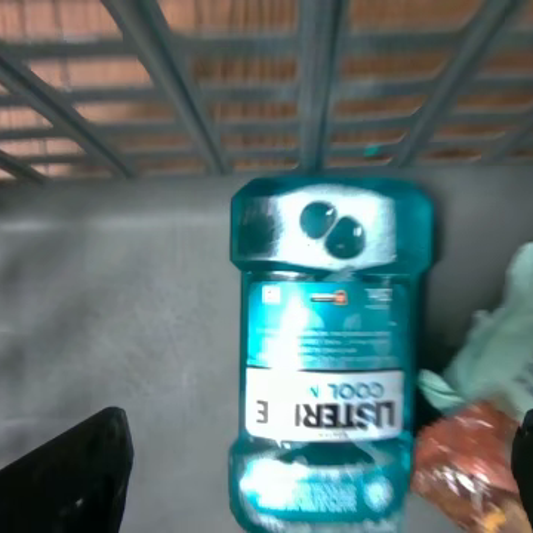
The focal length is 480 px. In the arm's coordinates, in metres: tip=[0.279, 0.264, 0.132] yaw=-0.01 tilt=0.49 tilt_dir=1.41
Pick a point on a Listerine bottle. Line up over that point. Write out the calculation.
Listerine bottle: at (327, 341)
Spot straight below the gripper: (297, 367)
Offset right in the image ≈ 0.011 m
Offset up in the image ≈ 0.010 m
Image right, in the arm's axes = (cos(yaw), sin(yaw)) = (cos(-0.01), sin(-0.01)) = (1.000, -0.010)
Image up, in the arm's axes = (-sin(yaw), cos(yaw)) = (0.010, 1.000)
Move = offset right · image right + offset up · image up = 0.011 · (1.000, -0.010) + 0.010 · (0.010, 1.000) = (0.011, 0.010) m
New position = tip + move = (0.279, 0.264) + (0.011, 0.010) = (0.290, 0.274) m
Length of the move = √(0.011² + 0.010²) = 0.015 m
Already lined up (within 0.02 m)? 0.015 < 0.02, so yes
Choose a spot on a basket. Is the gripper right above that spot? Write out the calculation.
Basket: at (34, 298)
Spot straight below the gripper: (297, 367)
Offset right in the image ≈ -0.111 m
Offset up in the image ≈ 0.023 m
Image right, in the arm's axes = (cos(yaw), sin(yaw)) = (cos(-0.01), sin(-0.01)) = (1.000, -0.010)
Image up, in the arm's axes = (-sin(yaw), cos(yaw)) = (0.010, 1.000)
Move = offset right · image right + offset up · image up = -0.111 · (1.000, -0.010) + 0.023 · (0.010, 1.000) = (-0.111, 0.024) m
New position = tip + move = (0.279, 0.264) + (-0.111, 0.024) = (0.168, 0.288) m
Length of the move = √((-0.111)² + 0.024²) = 0.114 m
Lined up (within 0.02 m)? 0.114 ≥ 0.02, so no
